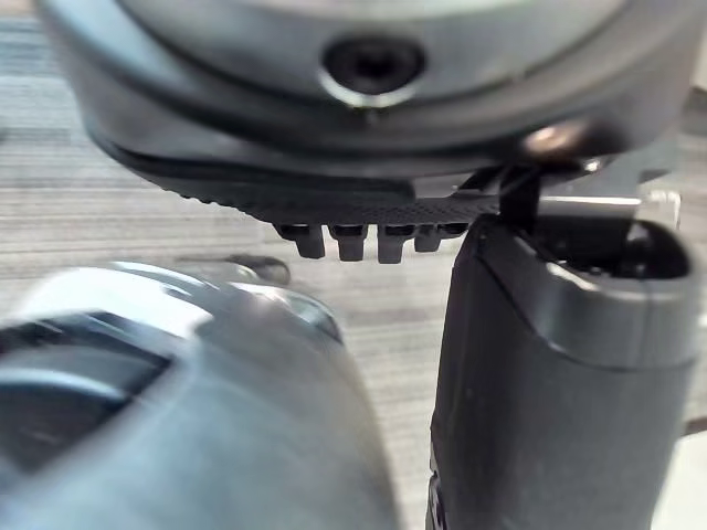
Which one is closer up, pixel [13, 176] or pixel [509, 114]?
Pixel [509, 114].
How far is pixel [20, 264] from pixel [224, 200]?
0.657 m.
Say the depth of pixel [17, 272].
0.500 m.
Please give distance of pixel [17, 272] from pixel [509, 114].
0.724 m.
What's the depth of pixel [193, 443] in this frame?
0.084 m.
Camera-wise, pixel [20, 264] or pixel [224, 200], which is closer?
Pixel [224, 200].
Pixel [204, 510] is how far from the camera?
0.099 m.
